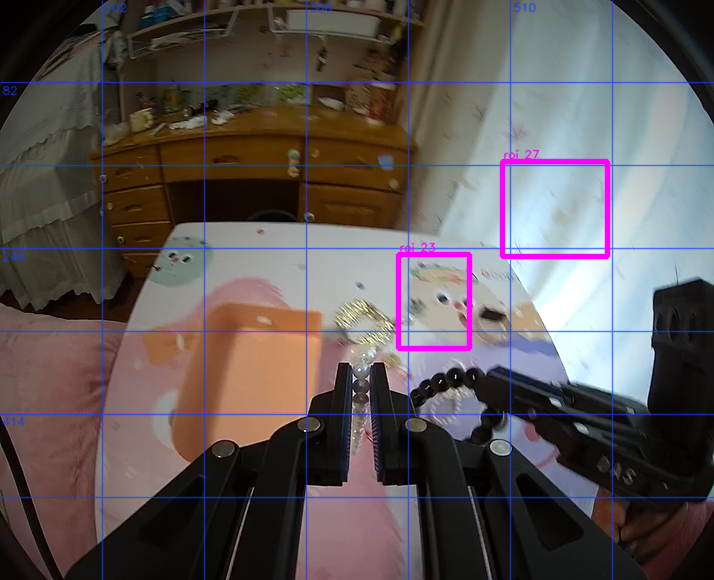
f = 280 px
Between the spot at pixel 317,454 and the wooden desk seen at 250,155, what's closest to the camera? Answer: The spot at pixel 317,454.
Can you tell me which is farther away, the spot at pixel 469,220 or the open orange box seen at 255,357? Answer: The spot at pixel 469,220.
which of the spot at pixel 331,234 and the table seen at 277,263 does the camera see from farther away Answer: The spot at pixel 331,234.
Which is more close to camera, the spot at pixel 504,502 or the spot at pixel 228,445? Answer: The spot at pixel 504,502.
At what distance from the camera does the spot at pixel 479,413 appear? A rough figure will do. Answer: 291 mm.
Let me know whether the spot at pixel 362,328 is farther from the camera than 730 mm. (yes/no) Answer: No.
